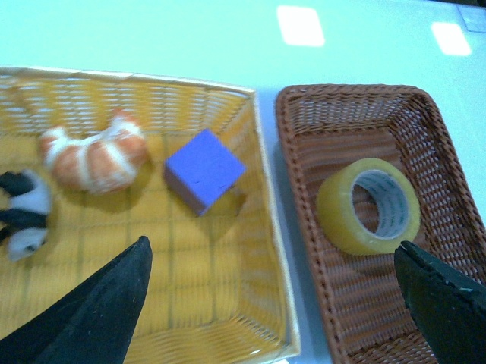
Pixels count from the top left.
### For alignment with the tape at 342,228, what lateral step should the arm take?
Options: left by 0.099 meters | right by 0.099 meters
right by 0.099 meters

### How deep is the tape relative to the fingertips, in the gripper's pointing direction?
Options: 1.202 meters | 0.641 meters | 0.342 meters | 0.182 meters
0.182 meters

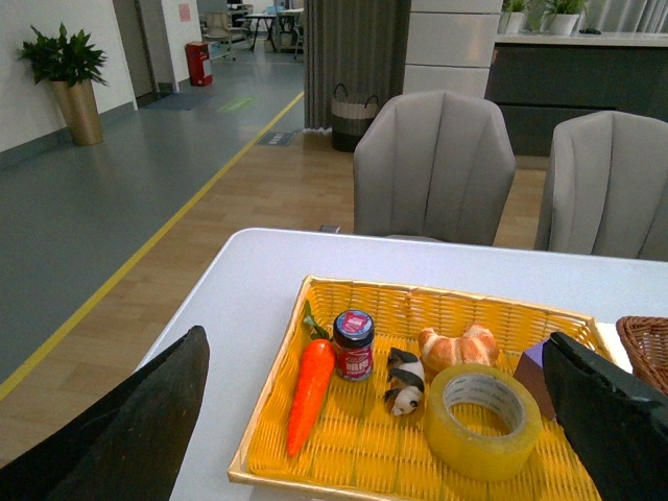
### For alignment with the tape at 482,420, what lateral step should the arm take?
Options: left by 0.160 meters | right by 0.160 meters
right by 0.160 meters

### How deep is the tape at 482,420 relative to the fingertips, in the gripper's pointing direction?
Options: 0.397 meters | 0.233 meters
0.233 meters

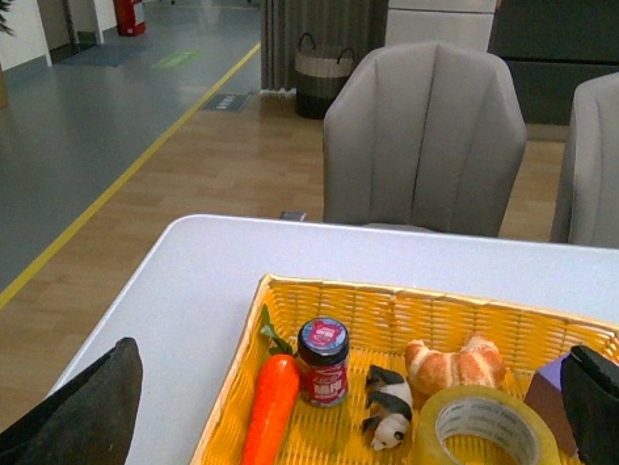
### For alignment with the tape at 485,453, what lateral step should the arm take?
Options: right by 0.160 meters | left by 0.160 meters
right by 0.160 meters

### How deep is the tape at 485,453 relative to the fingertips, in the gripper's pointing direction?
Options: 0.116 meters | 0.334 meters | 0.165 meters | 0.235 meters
0.235 meters

